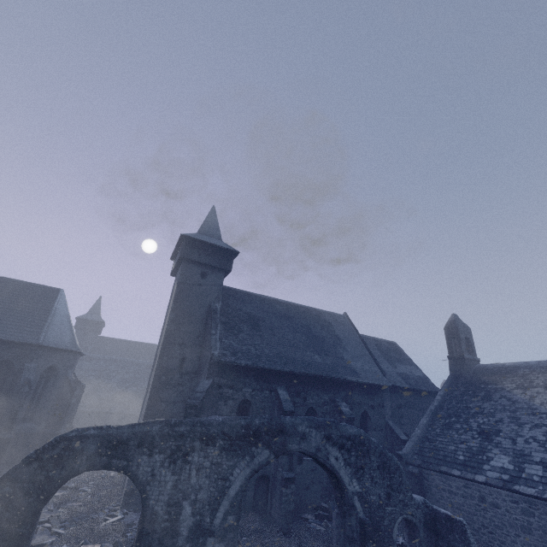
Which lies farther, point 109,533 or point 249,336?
point 249,336

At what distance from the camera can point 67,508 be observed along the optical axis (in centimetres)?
1196

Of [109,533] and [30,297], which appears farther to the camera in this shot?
[30,297]

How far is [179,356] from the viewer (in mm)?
16578

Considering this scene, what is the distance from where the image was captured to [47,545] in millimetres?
9820

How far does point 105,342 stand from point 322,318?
1653 inches

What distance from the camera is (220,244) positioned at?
20469 millimetres

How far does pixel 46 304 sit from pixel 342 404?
893 inches

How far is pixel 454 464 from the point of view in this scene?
14445mm

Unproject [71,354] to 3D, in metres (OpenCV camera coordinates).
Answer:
(-14.83, 5.92, 20.06)

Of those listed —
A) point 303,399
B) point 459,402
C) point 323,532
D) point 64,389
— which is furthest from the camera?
point 64,389

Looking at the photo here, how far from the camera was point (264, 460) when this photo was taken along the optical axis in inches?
417

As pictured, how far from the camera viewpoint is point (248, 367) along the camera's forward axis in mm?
15797

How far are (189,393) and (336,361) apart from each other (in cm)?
1007

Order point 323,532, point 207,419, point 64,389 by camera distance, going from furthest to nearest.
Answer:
point 64,389 → point 323,532 → point 207,419

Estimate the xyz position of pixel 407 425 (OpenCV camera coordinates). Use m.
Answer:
(9.80, 11.11, 20.03)

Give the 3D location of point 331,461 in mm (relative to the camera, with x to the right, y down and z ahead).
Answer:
(2427, 7894, 11508)

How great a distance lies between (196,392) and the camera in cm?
1370

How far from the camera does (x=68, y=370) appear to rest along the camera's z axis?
65.1ft

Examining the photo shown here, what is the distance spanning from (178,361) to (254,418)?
23.8 ft

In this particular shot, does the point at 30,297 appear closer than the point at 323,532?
No

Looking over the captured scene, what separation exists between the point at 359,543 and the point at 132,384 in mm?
31925

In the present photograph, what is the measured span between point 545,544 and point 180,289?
20.7 m
